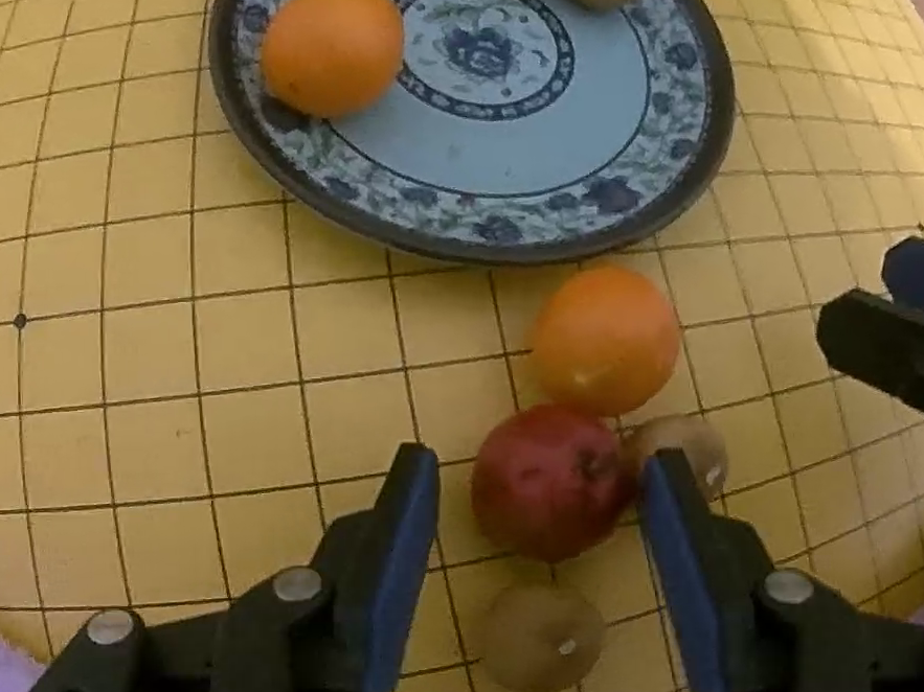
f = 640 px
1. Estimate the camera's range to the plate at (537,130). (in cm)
16.7
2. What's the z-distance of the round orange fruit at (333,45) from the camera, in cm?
12.8
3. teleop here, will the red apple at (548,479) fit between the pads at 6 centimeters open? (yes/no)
Yes.
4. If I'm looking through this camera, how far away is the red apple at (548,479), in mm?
112
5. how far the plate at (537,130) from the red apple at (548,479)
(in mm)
94
